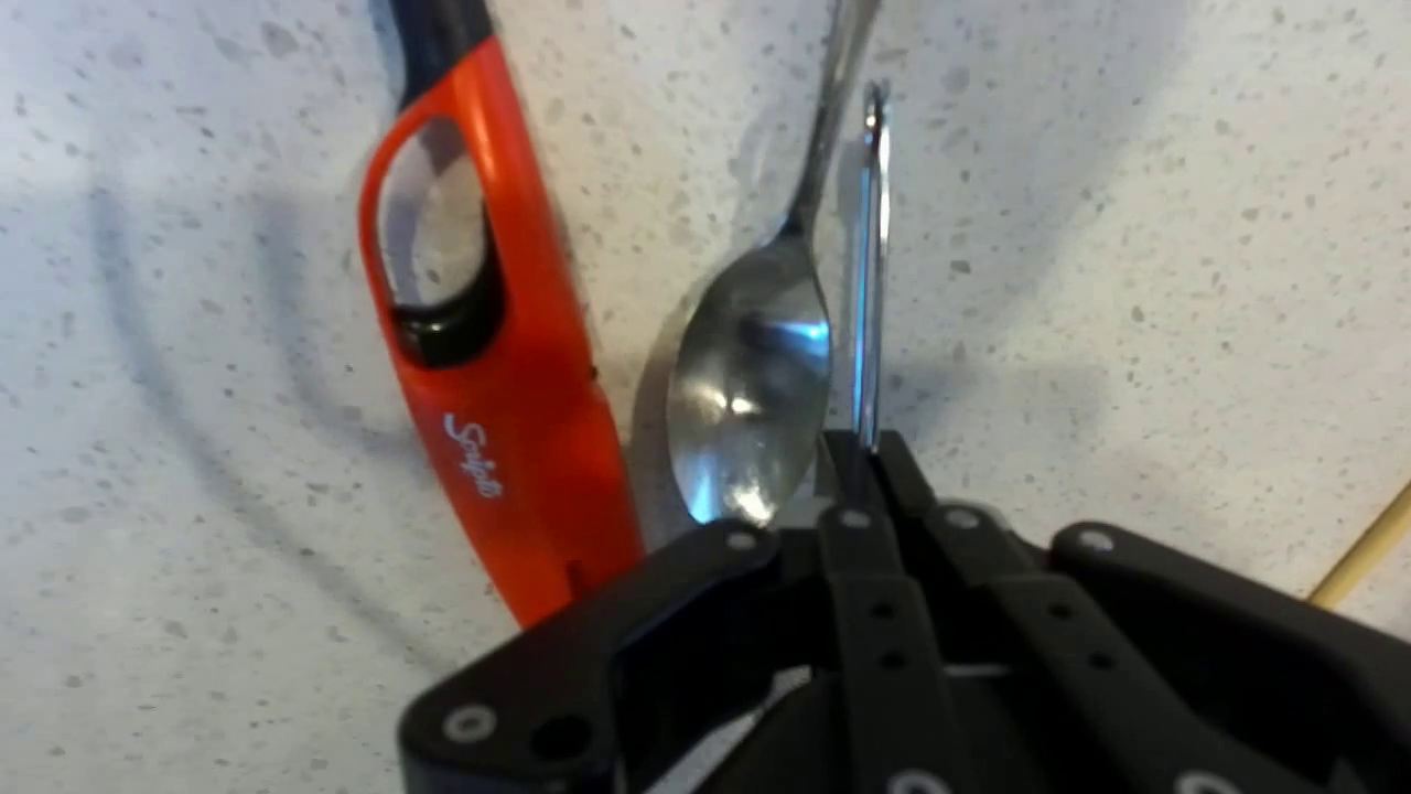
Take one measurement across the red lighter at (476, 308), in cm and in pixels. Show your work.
Physical span ≈ 3.8 cm
Edges: (383, 336), (572, 280)
Span in the image = √((572 - 383)² + (336 - 280)²) = 197 px
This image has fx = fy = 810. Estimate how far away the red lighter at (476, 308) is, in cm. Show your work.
Depth = focal length · physical span / span in the image = 810 · 3.8 / 197 = 15.6 cm
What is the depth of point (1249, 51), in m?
0.193
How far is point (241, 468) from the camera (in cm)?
18.2
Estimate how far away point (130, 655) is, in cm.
19.4
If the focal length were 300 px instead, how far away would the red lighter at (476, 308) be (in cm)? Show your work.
Depth = focal length · physical span / span in the image = 300 · 3.8 / 197 = 5.8 cm
